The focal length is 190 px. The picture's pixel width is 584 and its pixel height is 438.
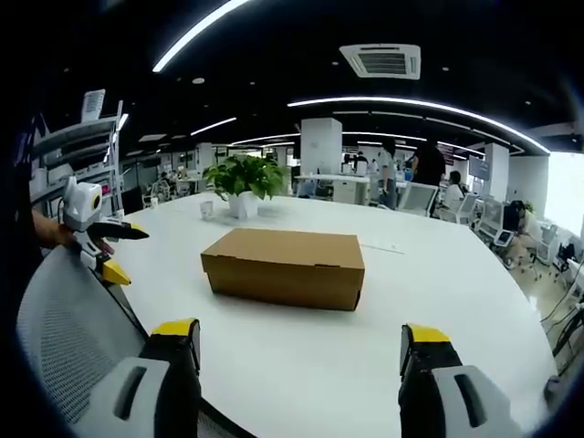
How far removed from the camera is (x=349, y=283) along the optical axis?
29.9cm

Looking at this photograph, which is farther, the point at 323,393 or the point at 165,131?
the point at 165,131

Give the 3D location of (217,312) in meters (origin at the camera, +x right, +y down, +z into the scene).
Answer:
(-0.152, 0.142, 0.308)

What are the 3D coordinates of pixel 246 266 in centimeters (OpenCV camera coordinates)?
(-9.3, 5.6, 32.2)

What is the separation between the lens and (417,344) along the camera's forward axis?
2.86 inches

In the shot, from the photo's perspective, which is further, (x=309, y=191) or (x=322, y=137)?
(x=322, y=137)

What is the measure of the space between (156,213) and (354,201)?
3.026 metres

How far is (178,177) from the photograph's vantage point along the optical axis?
5.309 m

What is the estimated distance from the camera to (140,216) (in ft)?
3.287

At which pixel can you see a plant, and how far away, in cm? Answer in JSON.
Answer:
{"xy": [245, 182], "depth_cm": 79.4}

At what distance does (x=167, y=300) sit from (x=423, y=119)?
630.5 cm

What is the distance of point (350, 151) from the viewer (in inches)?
236.12

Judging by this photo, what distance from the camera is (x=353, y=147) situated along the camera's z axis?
588.0 cm

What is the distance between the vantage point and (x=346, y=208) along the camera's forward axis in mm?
1082

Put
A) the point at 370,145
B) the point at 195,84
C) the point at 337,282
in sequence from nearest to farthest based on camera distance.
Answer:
the point at 337,282, the point at 195,84, the point at 370,145

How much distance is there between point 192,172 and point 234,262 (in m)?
6.560

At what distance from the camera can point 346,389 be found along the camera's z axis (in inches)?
7.00

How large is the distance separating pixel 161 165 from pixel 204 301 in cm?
706.8
